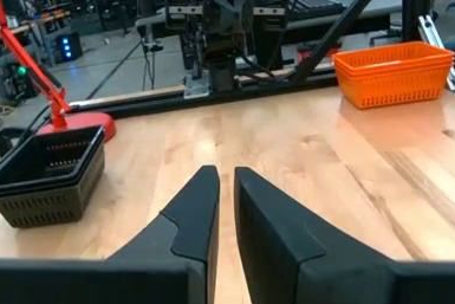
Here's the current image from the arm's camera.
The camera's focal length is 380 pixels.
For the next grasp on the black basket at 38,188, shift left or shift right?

Left

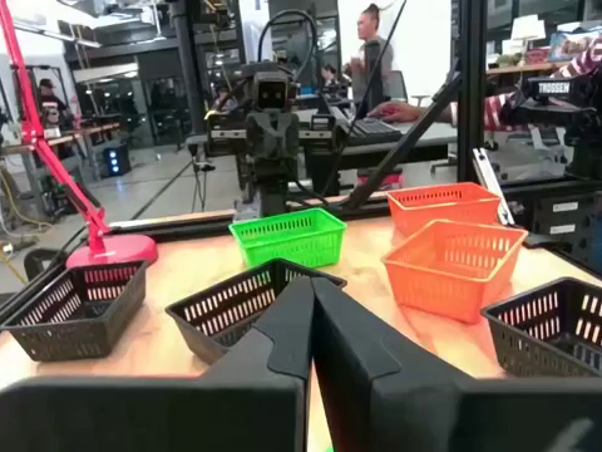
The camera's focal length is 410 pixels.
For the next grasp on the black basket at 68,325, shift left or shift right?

Left

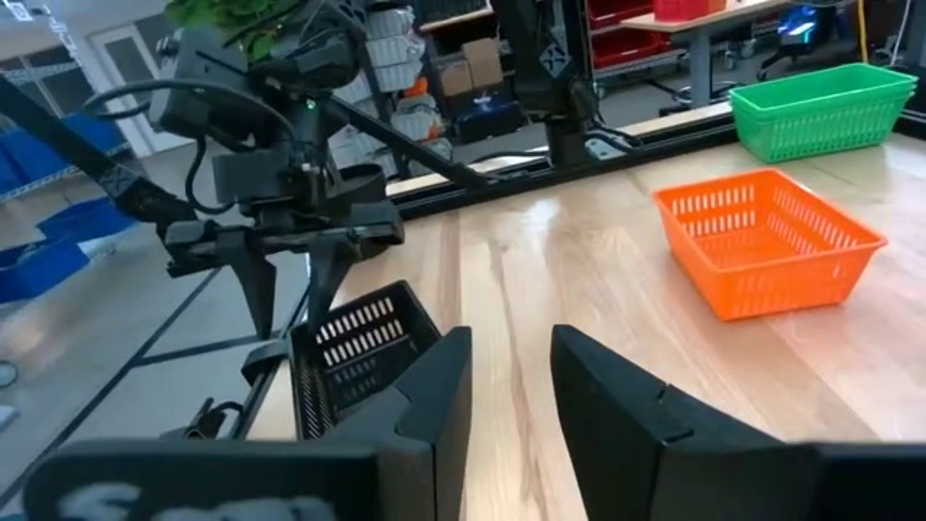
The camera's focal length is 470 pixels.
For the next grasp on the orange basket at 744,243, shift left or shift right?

Right

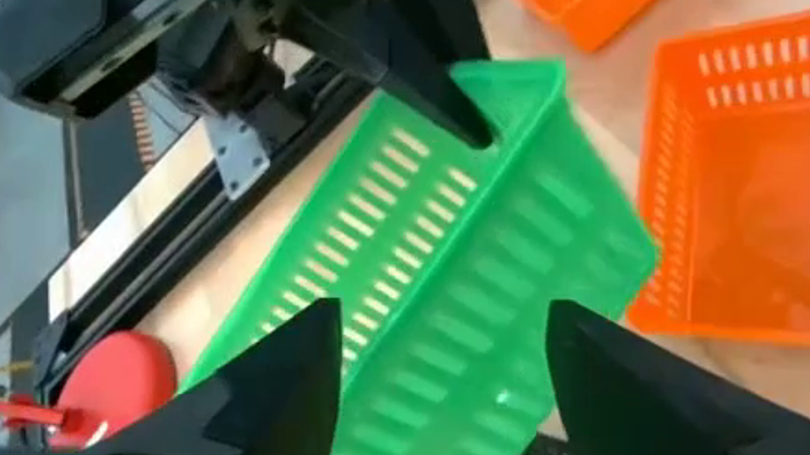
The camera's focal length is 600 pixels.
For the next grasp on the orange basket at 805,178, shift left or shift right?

Right

